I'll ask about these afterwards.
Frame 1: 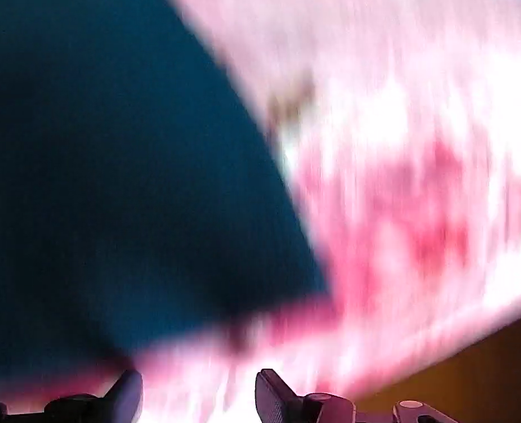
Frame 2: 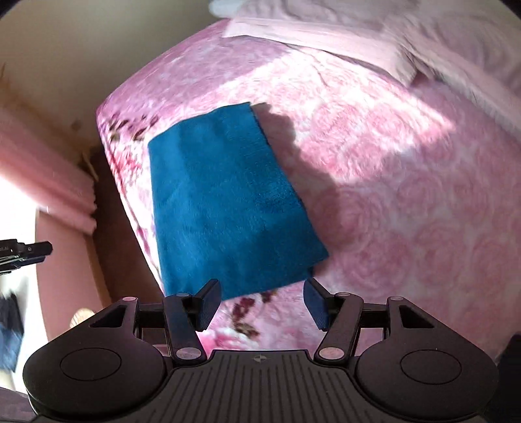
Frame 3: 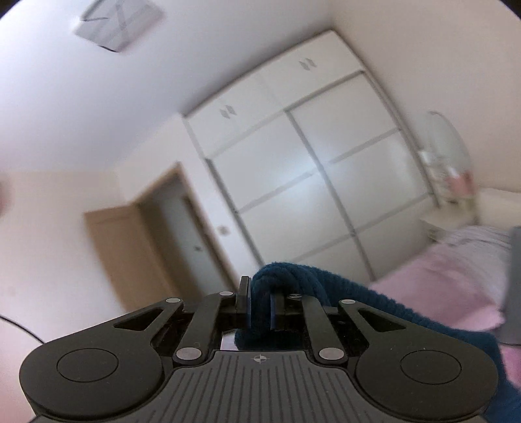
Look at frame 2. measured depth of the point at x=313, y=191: 0.46 m.
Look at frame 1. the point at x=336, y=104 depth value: 0.25 m.
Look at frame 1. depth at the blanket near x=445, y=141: 0.25 m.
